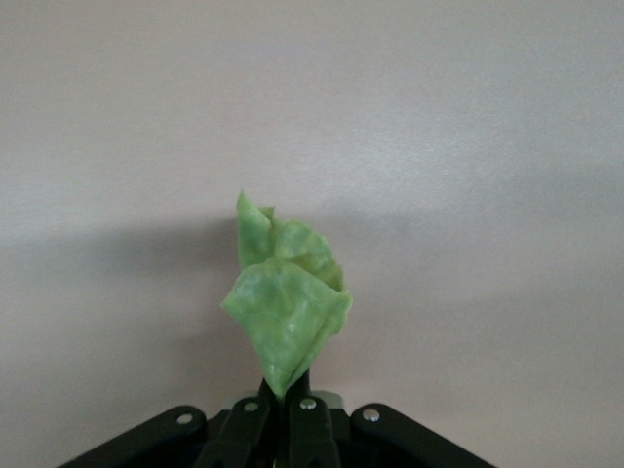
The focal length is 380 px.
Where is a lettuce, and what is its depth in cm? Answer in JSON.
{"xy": [291, 301], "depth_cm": 14.0}
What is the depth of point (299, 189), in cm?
21.4
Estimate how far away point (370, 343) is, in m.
0.22
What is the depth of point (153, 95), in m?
0.21
